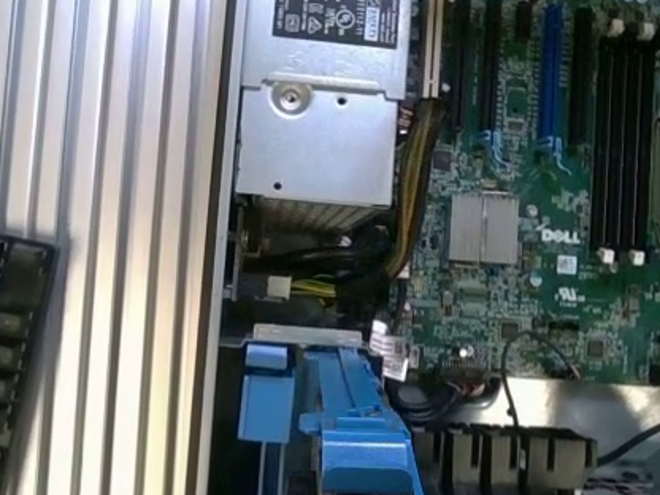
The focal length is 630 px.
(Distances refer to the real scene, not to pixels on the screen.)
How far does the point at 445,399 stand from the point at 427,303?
0.059m

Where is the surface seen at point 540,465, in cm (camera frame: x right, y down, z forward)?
(10.8, 11.2, 32.1)

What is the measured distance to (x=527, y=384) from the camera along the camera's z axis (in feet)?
1.346

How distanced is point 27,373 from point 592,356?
0.352m

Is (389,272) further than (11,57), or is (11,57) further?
(11,57)

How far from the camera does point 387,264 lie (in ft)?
1.051

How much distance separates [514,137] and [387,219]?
0.107 m

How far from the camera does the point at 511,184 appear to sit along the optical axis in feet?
1.324

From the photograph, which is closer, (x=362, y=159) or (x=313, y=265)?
(x=362, y=159)

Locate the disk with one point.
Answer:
(362,457)

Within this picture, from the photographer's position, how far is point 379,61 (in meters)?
0.249

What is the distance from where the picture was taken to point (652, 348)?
40.8 centimetres

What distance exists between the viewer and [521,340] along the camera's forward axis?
15.71 inches

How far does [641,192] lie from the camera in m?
0.410

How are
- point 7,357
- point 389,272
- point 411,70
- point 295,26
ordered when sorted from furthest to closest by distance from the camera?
point 411,70, point 7,357, point 389,272, point 295,26

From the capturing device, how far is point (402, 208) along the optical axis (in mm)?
318

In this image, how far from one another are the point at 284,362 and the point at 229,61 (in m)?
0.119

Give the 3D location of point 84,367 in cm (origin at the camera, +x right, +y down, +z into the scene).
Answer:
(-15.7, 7.7, 39.4)
